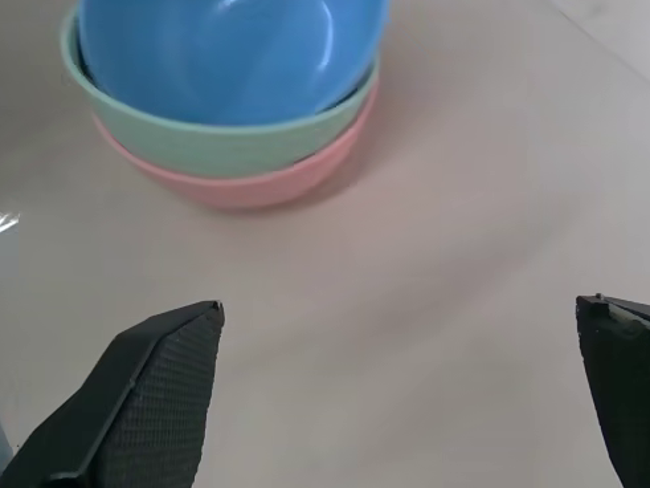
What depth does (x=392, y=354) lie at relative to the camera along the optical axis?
235 mm

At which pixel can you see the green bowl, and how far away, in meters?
(220, 137), 0.200 meters

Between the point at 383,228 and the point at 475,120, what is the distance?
9.1 cm

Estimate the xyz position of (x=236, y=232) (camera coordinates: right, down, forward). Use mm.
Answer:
(-44, -5, 263)

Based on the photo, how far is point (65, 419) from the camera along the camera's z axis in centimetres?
6.3

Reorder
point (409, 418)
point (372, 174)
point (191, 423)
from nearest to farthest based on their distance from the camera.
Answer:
point (191, 423), point (409, 418), point (372, 174)

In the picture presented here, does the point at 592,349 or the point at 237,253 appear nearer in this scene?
the point at 592,349

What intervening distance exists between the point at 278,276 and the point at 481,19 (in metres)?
0.221

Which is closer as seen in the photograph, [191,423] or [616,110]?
[191,423]

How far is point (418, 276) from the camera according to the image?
0.253 metres

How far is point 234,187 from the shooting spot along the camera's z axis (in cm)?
22.6

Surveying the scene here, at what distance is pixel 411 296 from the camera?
0.814ft

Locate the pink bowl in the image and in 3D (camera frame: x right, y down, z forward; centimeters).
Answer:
(245, 183), at (-3.3, -2.5, 22.3)

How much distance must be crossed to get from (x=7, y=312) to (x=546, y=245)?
0.859 feet

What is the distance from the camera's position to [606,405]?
0.085 m

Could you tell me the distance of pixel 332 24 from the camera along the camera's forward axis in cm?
26.4

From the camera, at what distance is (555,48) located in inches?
12.87

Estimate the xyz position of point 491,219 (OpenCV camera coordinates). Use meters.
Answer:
(0.087, -0.013, 0.268)

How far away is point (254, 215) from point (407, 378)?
0.110 m
